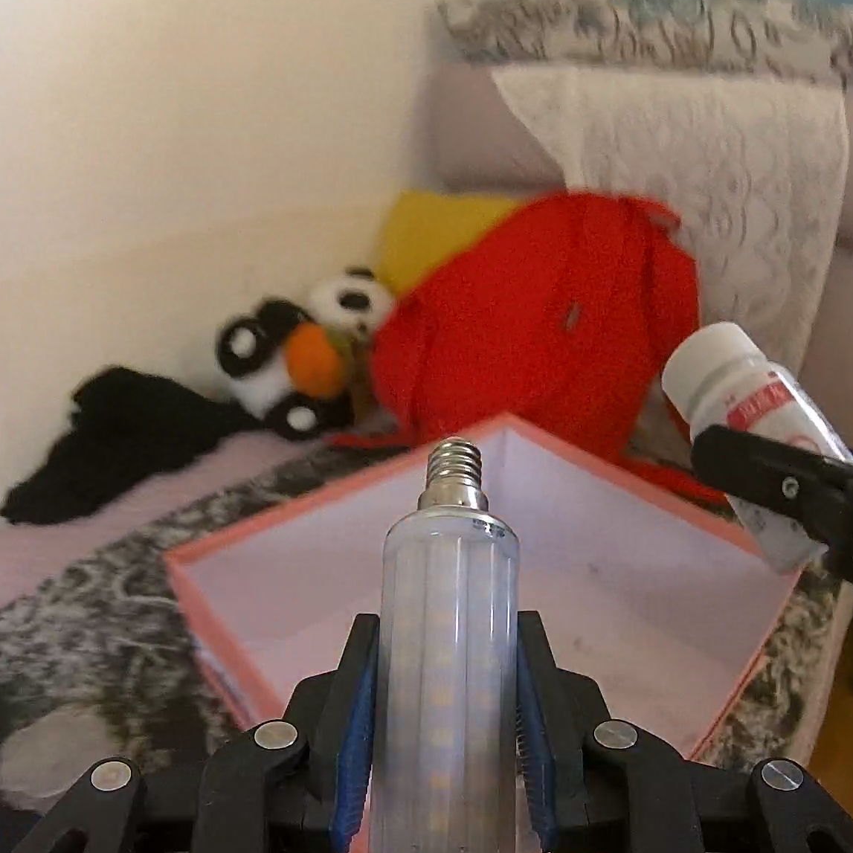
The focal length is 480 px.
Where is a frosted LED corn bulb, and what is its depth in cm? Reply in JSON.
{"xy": [449, 671], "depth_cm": 9.7}
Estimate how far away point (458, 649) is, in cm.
9.9
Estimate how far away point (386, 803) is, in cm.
8.6
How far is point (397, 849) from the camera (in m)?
0.079
